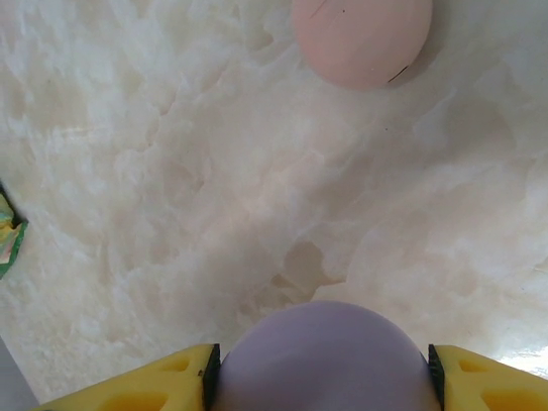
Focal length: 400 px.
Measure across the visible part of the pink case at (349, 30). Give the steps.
Real size ≈ 4.7 cm
Endpoints: (295, 30), (428, 30)
Size in the image = 428 - 295 = 133 px
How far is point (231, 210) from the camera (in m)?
0.21
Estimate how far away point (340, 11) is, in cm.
12.9
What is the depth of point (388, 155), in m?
0.16
